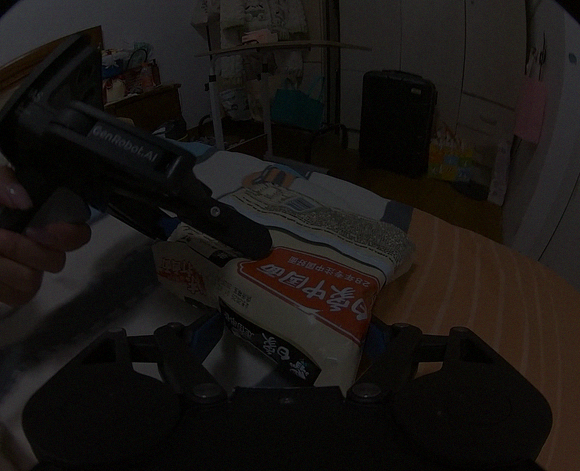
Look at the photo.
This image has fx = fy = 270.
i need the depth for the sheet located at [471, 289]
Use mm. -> 176 millimetres
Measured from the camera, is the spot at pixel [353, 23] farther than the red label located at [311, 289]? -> Yes
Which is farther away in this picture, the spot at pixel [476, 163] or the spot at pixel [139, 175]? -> The spot at pixel [476, 163]
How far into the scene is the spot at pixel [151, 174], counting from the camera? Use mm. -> 86 millimetres
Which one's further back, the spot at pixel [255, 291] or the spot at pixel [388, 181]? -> The spot at pixel [388, 181]
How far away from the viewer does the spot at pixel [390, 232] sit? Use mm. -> 165 millimetres
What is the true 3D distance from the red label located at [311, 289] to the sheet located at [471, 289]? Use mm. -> 147 millimetres
